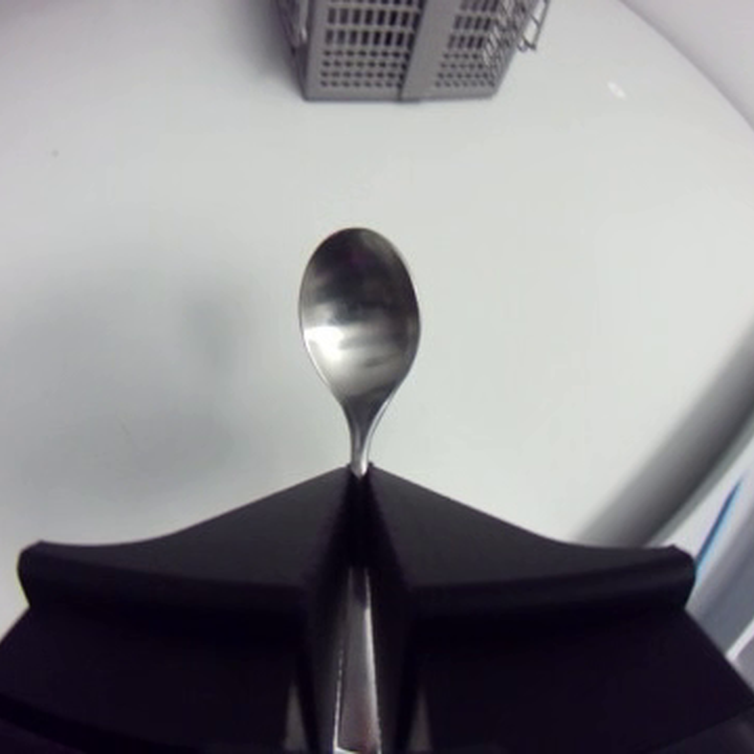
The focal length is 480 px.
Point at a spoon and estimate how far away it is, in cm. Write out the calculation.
Location: (357, 294)
Edges: (314, 366), (420, 331)
Apparent span = √((420 - 314)² + (366 - 331)²) = 112 px
Actual span ≈ 2.4 cm
Distance = focal length · actual span / apparent span = 480 · 2.4 / 112 = 10.3 cm
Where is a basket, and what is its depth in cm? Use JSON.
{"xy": [380, 49], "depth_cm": 24.5}
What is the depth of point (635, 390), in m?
0.239
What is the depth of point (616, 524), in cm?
20.9
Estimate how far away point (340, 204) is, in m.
0.253
